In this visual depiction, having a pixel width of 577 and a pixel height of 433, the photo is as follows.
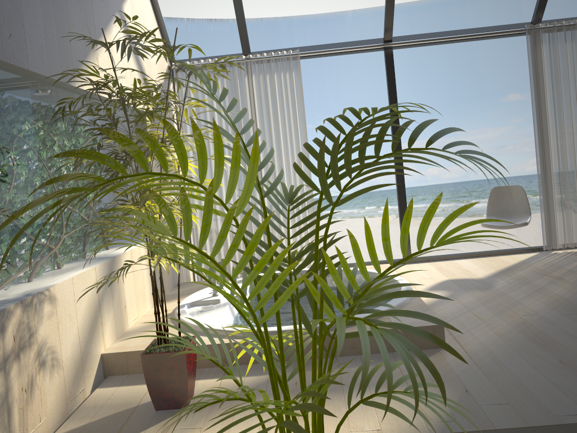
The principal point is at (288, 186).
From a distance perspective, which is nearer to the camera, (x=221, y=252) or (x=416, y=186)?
(x=221, y=252)

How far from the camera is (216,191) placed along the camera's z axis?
3.32 feet

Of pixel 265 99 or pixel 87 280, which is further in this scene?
pixel 265 99

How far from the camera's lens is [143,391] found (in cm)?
243

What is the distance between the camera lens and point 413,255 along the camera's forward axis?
39.8 inches

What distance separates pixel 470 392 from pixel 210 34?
13626 millimetres

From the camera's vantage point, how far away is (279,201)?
1.38 metres

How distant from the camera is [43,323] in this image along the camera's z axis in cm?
214

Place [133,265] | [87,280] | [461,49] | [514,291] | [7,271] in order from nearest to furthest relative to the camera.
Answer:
[7,271]
[87,280]
[133,265]
[514,291]
[461,49]

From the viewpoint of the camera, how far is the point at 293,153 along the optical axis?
4.64 m

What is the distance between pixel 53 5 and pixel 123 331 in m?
1.85

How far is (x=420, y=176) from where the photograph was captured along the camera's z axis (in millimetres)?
14781

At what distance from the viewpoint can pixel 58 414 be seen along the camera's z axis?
219 centimetres

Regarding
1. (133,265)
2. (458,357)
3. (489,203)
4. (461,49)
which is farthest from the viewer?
(461,49)

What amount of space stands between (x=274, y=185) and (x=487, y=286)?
9.86 feet

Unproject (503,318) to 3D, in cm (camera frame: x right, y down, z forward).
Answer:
(128, 78, 297)

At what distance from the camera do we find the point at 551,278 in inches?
148

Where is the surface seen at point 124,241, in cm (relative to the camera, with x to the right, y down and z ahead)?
(-108, 36, 328)

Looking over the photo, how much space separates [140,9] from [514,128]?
12.6m

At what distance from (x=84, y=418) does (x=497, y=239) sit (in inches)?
552

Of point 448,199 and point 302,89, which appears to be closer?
point 302,89

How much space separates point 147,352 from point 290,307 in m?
1.54

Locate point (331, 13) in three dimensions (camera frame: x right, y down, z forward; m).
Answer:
(1.27, -5.14, 14.84)
